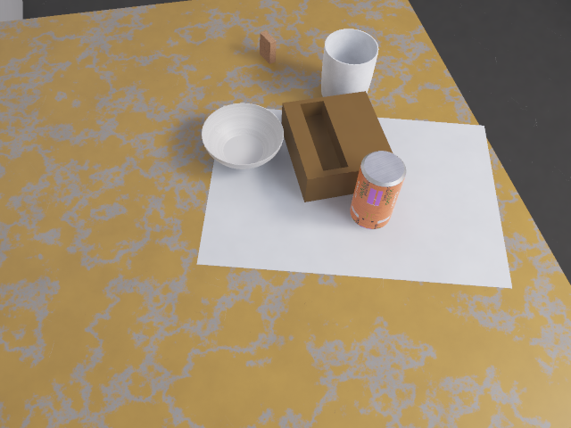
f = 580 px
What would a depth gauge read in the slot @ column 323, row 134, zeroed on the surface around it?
approximately 3.3 cm
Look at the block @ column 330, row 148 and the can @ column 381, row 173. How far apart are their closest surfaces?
approximately 1.0 cm
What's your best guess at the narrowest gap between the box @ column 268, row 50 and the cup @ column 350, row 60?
approximately 10.4 cm
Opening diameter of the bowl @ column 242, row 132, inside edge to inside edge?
approximately 13.3 cm
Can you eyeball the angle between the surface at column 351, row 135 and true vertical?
approximately 90°
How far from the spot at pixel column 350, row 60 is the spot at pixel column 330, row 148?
approximately 21.2 cm
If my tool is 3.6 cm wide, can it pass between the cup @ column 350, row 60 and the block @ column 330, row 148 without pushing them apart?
no
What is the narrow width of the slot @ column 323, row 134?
approximately 4.1 cm
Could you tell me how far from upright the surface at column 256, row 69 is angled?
approximately 90°
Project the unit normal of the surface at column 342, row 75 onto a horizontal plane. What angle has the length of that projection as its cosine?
approximately 1°
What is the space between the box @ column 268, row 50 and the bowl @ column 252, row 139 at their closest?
approximately 15.9 cm
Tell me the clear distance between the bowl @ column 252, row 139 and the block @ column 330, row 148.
approximately 0.9 cm
